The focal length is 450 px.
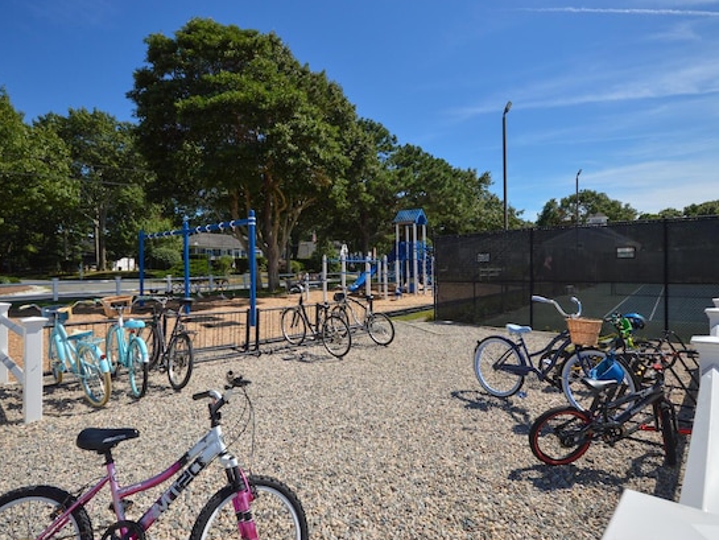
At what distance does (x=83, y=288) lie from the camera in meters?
23.1

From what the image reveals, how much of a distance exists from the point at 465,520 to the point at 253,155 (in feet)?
47.9

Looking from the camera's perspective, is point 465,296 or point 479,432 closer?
point 479,432

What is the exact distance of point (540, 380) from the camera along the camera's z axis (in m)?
5.78

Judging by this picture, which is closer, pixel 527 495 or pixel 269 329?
pixel 527 495

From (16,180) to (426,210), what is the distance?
20211 millimetres

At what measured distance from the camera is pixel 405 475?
11.5ft

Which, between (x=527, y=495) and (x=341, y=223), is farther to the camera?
(x=341, y=223)

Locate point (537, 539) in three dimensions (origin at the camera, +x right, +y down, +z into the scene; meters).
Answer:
(1.06, 1.60, 2.74)

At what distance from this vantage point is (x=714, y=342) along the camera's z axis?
276 centimetres

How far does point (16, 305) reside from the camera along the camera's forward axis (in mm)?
16105

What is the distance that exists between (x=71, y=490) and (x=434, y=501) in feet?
8.70

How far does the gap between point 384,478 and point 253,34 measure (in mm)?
19343

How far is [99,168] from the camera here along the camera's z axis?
129ft

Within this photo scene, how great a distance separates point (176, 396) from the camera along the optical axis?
550 cm

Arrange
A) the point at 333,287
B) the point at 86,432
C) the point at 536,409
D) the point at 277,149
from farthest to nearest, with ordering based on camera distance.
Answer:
the point at 333,287, the point at 277,149, the point at 536,409, the point at 86,432

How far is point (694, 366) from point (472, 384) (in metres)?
3.51

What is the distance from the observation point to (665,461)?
3734 mm

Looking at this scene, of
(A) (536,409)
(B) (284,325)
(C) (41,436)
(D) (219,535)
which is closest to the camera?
(D) (219,535)

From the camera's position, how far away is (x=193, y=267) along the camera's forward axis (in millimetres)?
33580

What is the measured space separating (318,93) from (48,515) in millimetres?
20867

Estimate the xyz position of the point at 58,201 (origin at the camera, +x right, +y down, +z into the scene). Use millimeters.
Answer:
(-12614, -2884, 18398)

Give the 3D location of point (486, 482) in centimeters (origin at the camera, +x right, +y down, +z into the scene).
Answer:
(94, 158, 341)
